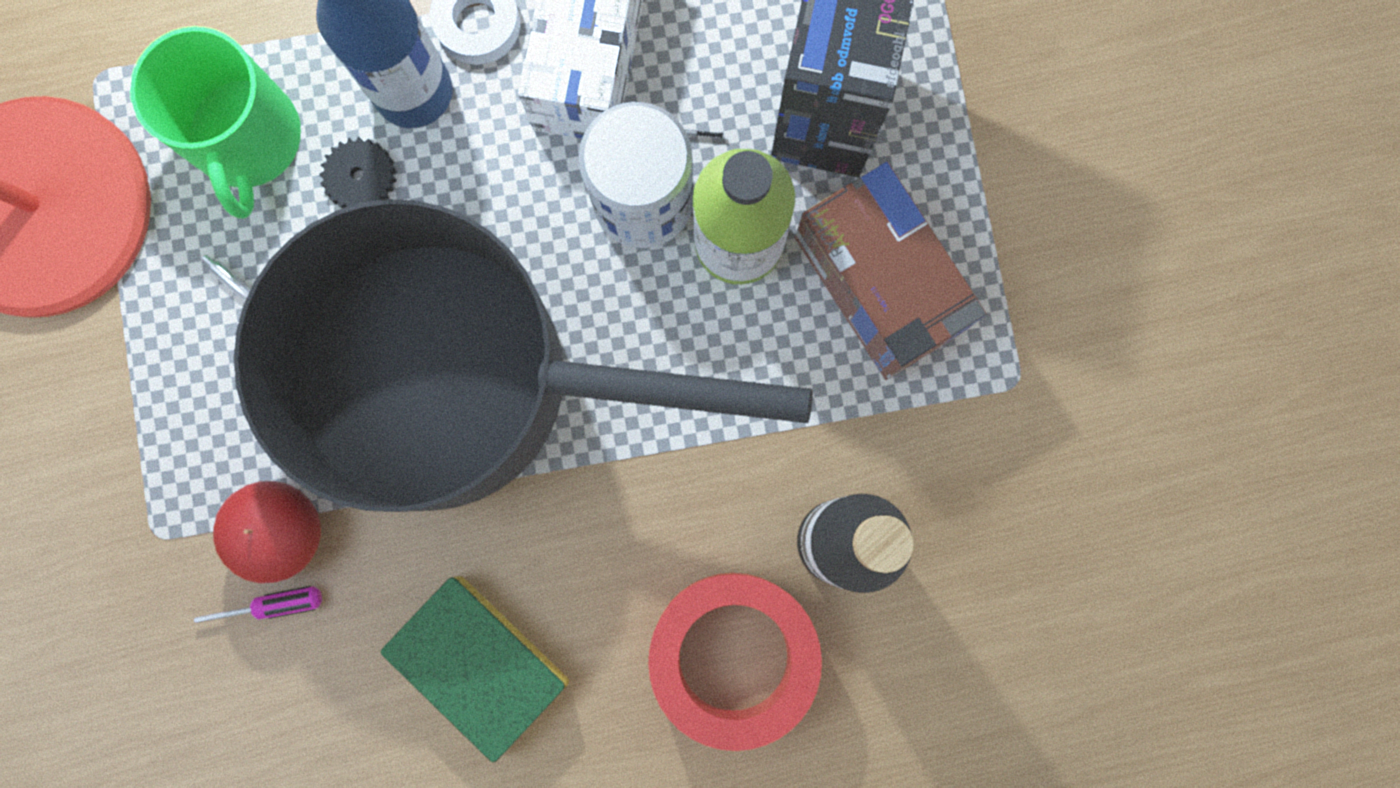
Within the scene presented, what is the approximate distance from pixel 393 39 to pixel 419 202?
0.102 metres

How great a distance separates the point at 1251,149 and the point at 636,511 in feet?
1.719

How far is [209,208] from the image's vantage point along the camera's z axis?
3.067ft

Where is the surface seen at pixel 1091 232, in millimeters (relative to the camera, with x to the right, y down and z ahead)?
(286, -118, 933)

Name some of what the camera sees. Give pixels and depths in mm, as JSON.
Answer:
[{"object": "bottle", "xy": [742, 215], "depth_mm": 786}, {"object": "mug", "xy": [206, 102], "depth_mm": 940}]

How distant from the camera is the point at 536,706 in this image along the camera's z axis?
0.863m

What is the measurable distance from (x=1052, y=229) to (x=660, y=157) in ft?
1.001

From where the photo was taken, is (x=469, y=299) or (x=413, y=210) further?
(x=469, y=299)

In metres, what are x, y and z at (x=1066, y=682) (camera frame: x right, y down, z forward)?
(0.258, 0.203, 0.897)

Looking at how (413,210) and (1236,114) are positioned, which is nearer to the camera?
(413,210)

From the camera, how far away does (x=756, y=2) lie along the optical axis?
95.2 cm

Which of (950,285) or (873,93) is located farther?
(950,285)

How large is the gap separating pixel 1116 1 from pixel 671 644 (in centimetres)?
57.5

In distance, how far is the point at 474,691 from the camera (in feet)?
2.835

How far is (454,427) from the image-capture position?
913mm

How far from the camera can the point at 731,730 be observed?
2.780ft

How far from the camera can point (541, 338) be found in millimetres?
920

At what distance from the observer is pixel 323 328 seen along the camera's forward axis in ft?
3.021
